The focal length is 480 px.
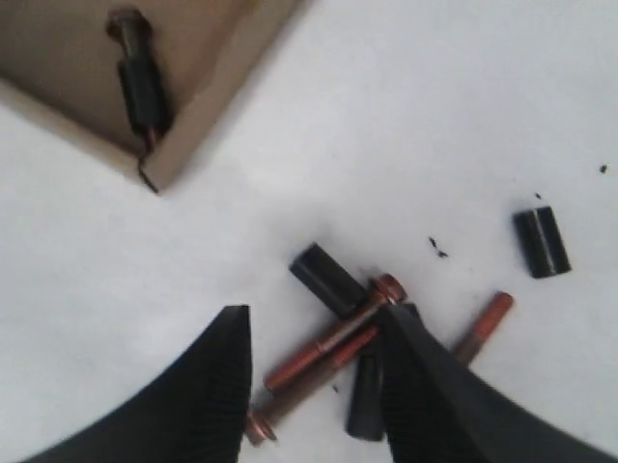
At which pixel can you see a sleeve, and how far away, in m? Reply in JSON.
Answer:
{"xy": [326, 280], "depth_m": 0.214}

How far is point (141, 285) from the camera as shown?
217 millimetres

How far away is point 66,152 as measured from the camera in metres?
0.226

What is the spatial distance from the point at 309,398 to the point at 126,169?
0.133 m

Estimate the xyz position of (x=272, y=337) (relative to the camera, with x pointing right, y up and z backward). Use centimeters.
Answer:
(-1.7, -5.8, -21.9)

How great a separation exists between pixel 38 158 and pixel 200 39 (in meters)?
0.098

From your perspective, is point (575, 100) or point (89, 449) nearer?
point (89, 449)

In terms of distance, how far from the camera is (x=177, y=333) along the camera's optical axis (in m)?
0.214

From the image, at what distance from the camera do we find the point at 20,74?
231 millimetres

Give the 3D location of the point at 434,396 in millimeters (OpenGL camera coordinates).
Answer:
(20, -30, -77)

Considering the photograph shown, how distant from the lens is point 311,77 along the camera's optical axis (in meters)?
0.250

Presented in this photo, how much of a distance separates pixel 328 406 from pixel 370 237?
0.080 meters

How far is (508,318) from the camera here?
235 mm

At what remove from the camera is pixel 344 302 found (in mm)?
213

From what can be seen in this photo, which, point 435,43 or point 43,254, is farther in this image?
point 435,43

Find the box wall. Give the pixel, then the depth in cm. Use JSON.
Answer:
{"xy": [208, 101], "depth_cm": 22.9}

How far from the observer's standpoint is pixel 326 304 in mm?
215

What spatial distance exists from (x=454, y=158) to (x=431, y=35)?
7.2 cm
